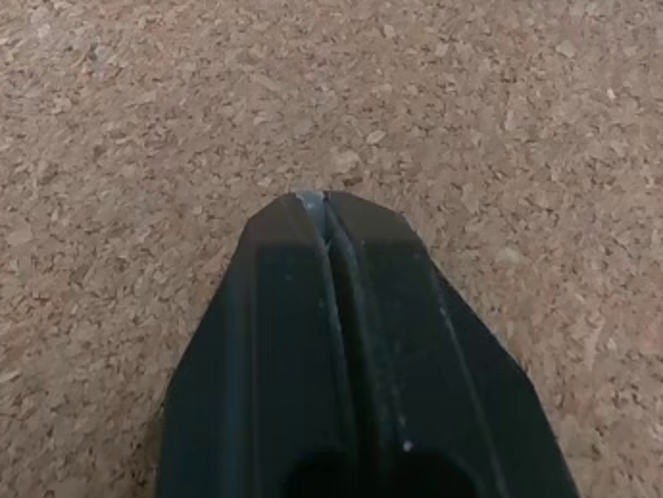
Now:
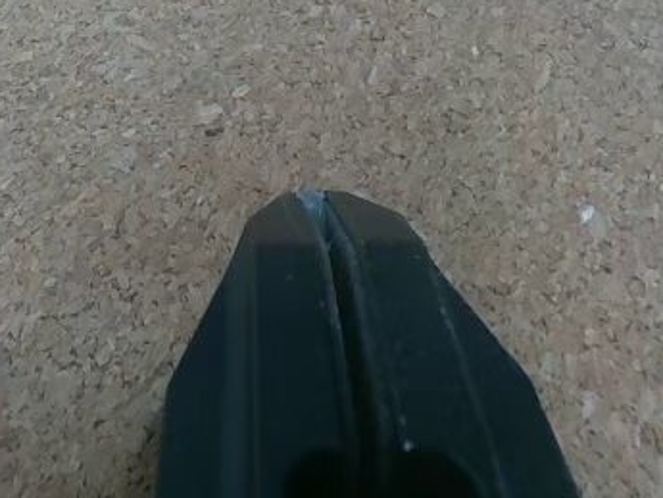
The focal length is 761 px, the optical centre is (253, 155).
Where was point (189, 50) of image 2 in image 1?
[316, 91]
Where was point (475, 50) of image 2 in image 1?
[611, 94]
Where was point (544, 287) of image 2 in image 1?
out of view
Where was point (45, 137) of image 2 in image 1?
[178, 186]
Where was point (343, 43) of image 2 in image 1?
[474, 84]
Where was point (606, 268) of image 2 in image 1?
out of view
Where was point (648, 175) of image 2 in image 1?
out of view
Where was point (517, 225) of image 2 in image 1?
out of view
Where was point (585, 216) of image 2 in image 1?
out of view
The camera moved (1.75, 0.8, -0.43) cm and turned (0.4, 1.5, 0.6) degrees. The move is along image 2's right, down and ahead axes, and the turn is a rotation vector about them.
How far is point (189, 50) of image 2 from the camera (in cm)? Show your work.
In image 1: (316, 91)
Lens distortion: small
Corrected for the turn = (316, 91) rotated by (-0.4, -1.5, -0.6) degrees = (295, 96)
Shift in x = 295 − 189 = 106 px
Pixels from centre = 295 − 253 = 42 px
Depth = (focal length × move right − pixels from centre × move ahead) ÷ shift = (761 × 1.75 − 42 × (-0.43)) ÷ 106 = (1331.75 − (-18.06)) ÷ 106 = 1349.81 ÷ 106 = 12.7 cm
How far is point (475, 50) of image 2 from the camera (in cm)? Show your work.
In image 1: (611, 94)
Lens distortion: small
Corrected for the turn = (611, 94) rotated by (-0.4, -1.5, -0.6) degrees = (586, 96)
Shift in x = 586 − 475 = 111 px
Pixels from centre = 586 − 253 = 333 px
Depth = (focal length × move right − pixels from centre × move ahead) ÷ shift = (761 × 1.75 − 333 × (-0.43)) ÷ 111 = (1331.75 − (-143.19)) ÷ 111 = 1474.94 ÷ 111 = 13.3 cm
